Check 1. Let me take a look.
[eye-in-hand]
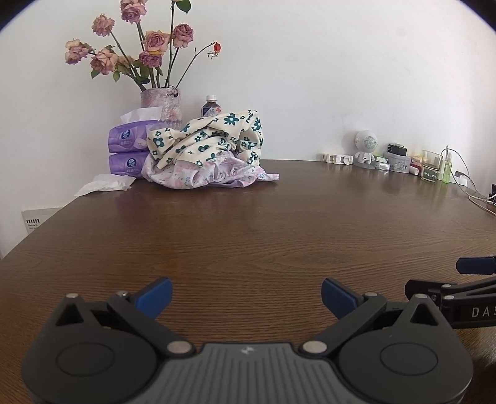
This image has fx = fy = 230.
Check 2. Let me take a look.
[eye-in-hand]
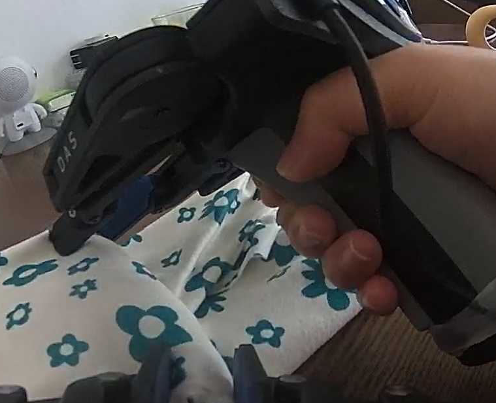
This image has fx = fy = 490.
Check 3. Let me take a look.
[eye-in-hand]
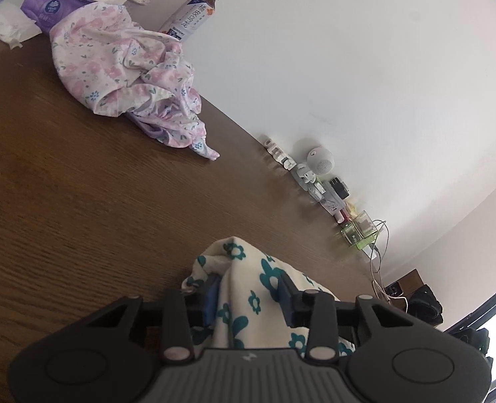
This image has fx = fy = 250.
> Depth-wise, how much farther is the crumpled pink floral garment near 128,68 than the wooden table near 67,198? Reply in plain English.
The crumpled pink floral garment near 128,68 sits 9.7 cm further back.
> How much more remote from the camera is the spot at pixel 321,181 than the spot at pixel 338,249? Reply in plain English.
23.0 cm, approximately.
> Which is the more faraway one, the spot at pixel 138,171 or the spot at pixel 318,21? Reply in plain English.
The spot at pixel 318,21.
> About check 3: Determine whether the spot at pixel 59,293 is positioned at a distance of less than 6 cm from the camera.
No.
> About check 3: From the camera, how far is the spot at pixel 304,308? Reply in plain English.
The spot at pixel 304,308 sits about 9.8 cm away.
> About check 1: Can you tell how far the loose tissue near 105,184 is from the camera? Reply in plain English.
It's 46.2 cm away.
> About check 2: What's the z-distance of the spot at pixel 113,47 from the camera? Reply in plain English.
Its depth is about 13.9 cm.
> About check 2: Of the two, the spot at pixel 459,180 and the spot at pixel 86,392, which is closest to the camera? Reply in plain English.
The spot at pixel 86,392 is nearer the lens.
